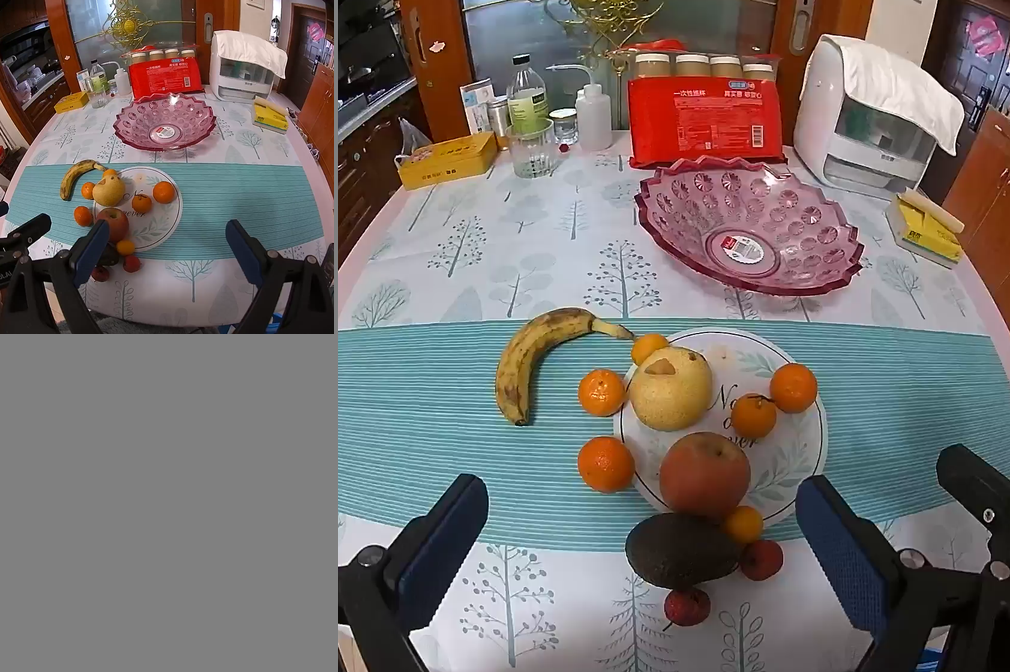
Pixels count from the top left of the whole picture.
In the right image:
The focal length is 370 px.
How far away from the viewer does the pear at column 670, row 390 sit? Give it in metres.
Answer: 0.284 m
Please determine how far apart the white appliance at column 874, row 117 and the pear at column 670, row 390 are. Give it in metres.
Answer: 0.604 m
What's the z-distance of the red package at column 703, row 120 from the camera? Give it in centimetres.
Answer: 49.0 cm
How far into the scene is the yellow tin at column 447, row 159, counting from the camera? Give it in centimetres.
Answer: 52.3 cm
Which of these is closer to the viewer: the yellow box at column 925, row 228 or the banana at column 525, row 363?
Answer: the banana
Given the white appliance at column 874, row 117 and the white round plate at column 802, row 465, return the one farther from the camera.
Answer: the white appliance
